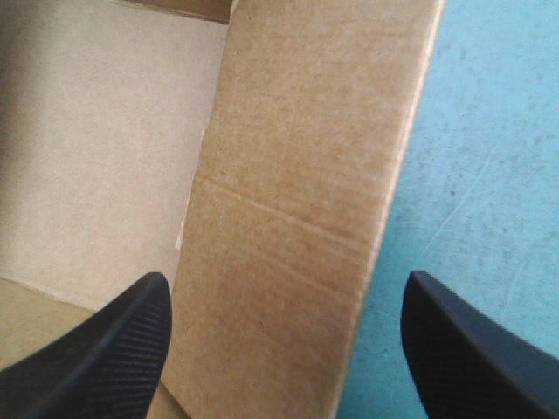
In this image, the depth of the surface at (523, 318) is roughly 0.220m.
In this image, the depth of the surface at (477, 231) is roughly 0.223m.
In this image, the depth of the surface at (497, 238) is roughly 0.222m.
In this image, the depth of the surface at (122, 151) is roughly 0.254m.
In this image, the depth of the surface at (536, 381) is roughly 0.069m.
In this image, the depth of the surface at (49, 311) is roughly 0.249m.
